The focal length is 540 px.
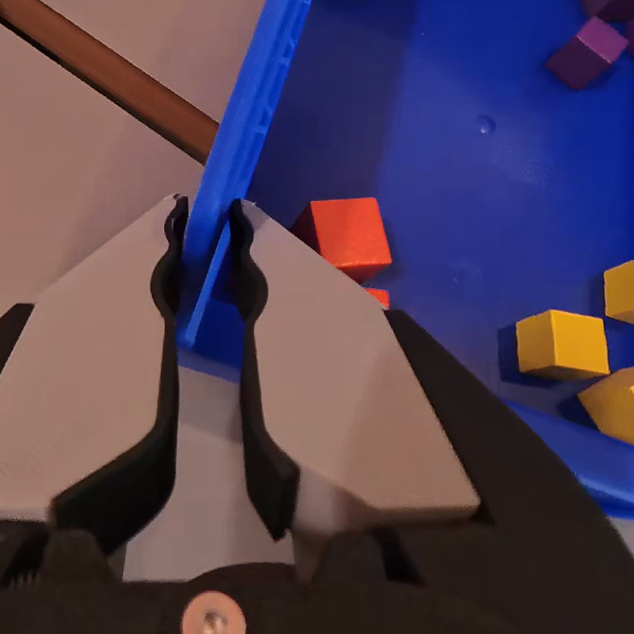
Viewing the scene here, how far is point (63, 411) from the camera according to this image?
7.2cm

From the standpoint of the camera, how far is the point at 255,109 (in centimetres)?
11.6

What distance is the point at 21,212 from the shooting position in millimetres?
180

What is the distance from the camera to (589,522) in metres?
0.07

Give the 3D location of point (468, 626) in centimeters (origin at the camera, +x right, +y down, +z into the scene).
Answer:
(1.2, 2.8, 5.7)

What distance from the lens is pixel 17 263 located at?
0.578ft

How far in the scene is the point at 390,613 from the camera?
0.06 meters

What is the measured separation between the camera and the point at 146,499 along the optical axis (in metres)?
0.07

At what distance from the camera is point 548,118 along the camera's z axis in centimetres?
27.0

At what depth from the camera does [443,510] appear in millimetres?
71
